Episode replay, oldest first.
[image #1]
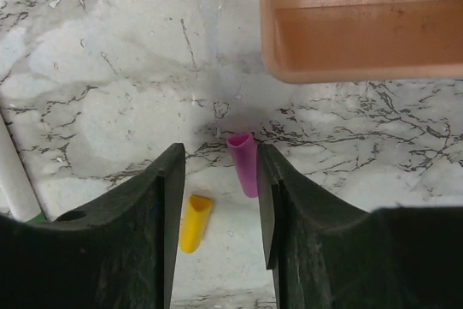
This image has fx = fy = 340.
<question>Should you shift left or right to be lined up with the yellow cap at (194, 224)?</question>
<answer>Left</answer>
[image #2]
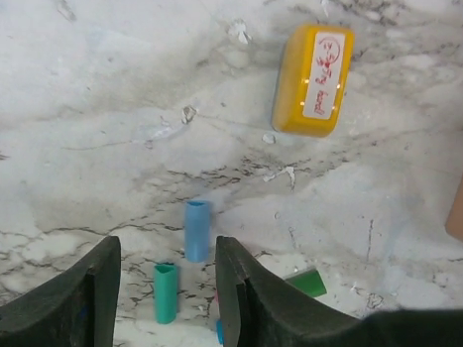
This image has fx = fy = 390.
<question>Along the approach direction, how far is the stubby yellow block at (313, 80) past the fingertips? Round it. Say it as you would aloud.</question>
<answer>Four centimetres</answer>
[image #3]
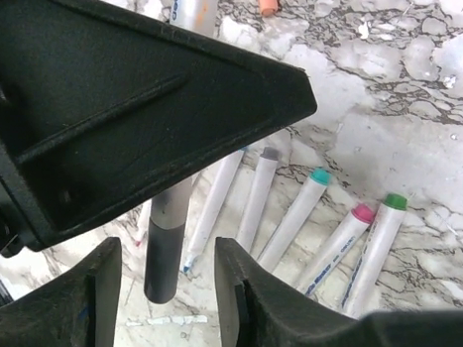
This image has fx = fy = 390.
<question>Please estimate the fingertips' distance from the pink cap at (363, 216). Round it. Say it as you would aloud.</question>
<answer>Thirteen centimetres</answer>
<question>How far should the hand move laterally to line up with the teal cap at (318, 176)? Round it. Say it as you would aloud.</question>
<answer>Right nine centimetres</answer>
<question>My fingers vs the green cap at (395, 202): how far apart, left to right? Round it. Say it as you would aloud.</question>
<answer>Right twelve centimetres</answer>
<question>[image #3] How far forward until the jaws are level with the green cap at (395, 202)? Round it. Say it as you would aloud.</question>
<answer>Five centimetres</answer>
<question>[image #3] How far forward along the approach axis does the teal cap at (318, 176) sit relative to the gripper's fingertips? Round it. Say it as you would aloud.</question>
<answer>Eight centimetres</answer>
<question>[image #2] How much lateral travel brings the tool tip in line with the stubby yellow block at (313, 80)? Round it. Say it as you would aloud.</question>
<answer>Right five centimetres</answer>
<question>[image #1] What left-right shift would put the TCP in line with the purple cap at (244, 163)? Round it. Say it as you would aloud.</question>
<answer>Right one centimetre</answer>
